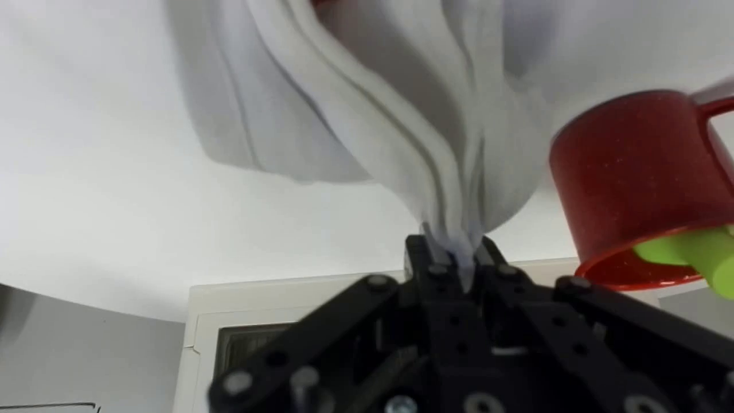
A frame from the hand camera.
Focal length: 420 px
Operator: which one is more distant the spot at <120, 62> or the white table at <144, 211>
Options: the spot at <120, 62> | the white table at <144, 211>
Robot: the white table at <144, 211>
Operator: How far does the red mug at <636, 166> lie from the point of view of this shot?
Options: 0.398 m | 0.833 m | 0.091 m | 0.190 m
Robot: 0.190 m
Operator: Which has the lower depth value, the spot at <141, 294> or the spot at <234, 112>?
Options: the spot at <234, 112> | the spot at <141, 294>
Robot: the spot at <234, 112>
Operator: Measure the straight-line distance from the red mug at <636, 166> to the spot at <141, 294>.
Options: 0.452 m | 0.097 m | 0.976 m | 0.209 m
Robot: 0.452 m
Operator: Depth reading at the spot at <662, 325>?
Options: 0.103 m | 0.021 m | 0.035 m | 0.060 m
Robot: 0.103 m
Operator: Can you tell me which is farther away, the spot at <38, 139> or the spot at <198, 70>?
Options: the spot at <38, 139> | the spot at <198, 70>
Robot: the spot at <38, 139>
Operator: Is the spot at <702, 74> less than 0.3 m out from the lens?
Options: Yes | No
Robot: Yes
